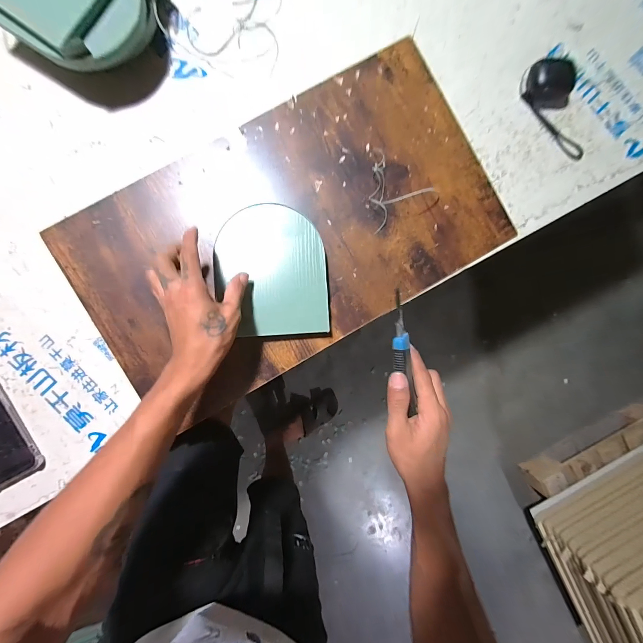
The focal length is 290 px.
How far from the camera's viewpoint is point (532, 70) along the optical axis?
0.40 meters

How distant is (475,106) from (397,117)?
0.386 ft

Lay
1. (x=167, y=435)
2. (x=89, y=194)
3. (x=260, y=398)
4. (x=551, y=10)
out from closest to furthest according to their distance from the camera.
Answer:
(x=167, y=435) < (x=89, y=194) < (x=551, y=10) < (x=260, y=398)

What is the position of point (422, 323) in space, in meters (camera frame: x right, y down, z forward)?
(0.447, 0.011, 1.280)

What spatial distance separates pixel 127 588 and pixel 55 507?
234 mm

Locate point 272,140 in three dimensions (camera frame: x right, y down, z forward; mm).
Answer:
(-67, -247, 395)

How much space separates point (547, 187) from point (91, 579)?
0.70m

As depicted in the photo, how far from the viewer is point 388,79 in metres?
0.40

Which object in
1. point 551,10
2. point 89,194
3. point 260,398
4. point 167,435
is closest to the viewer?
point 167,435

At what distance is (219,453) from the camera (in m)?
0.48

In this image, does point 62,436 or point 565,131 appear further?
point 565,131

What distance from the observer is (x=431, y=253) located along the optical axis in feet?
1.35

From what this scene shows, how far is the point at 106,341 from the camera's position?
1.266 ft

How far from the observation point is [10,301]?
38.2 centimetres

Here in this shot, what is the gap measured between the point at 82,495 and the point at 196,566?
24.3 centimetres

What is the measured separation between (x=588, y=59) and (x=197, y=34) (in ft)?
1.82

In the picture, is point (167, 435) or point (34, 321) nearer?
point (167, 435)

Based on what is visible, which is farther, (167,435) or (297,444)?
(297,444)

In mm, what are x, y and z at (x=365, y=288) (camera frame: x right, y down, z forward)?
(62, -46, 406)

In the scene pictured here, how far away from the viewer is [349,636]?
1148mm

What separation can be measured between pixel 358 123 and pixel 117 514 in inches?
20.64

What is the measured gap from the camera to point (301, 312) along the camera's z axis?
385mm

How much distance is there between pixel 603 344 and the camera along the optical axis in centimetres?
125.9
